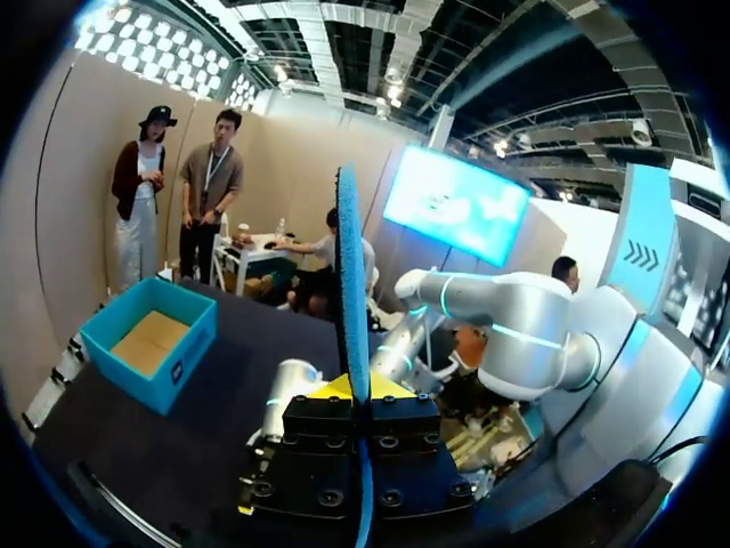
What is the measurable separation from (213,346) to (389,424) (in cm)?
78.1

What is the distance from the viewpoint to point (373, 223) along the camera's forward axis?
7.407 feet

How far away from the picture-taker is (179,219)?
1831 mm

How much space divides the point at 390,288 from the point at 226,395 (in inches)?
76.40

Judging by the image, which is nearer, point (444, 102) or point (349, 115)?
point (444, 102)

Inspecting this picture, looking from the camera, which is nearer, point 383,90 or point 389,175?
point 389,175

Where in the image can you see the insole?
[348,274]

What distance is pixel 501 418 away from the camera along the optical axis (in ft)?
5.756

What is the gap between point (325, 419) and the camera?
73mm

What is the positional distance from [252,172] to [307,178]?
645 mm

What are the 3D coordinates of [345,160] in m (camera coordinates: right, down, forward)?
(-0.176, -1.148, 2.134)

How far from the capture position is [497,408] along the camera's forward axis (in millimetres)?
1885

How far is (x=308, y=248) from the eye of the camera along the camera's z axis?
203.1 centimetres

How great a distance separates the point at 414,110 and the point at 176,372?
746.1 cm

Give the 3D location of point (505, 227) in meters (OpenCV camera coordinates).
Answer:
(1.055, -0.381, 1.537)

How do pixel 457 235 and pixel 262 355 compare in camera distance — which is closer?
pixel 262 355

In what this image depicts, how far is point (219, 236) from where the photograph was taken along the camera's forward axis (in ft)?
5.440

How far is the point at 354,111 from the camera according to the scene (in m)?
5.820
